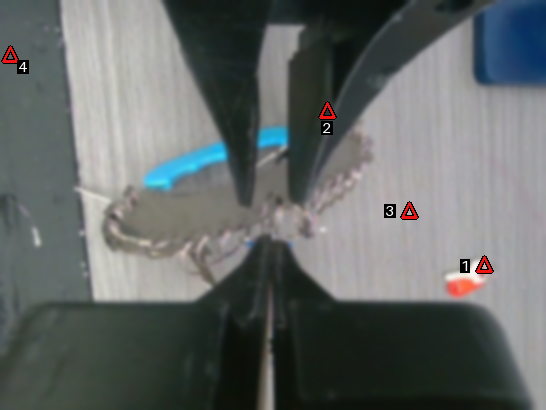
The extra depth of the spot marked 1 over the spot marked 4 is 12 cm.
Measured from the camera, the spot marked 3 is 33 cm away.
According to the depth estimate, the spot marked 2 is 11 cm from the camera.
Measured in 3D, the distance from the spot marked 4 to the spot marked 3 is 34 cm.
